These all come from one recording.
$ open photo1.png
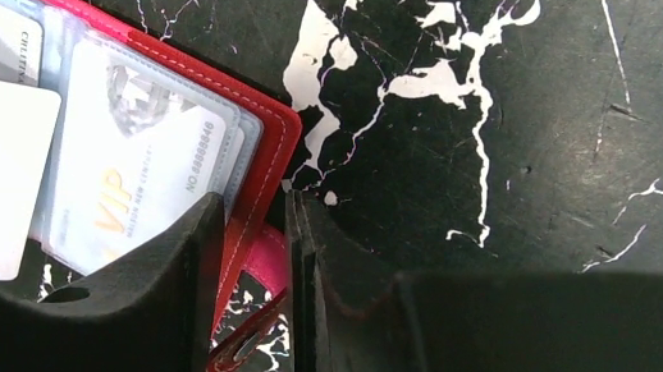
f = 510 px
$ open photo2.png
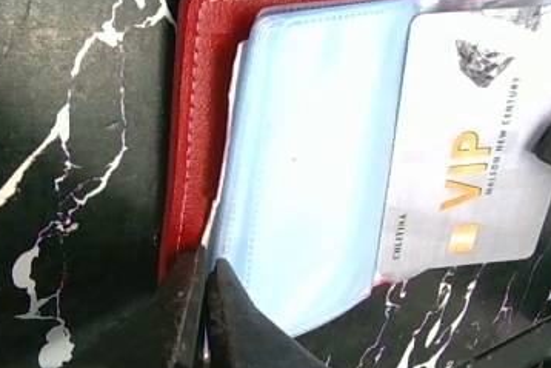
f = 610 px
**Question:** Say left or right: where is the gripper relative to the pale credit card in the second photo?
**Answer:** Left.

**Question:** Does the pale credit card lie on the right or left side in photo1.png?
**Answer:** Left.

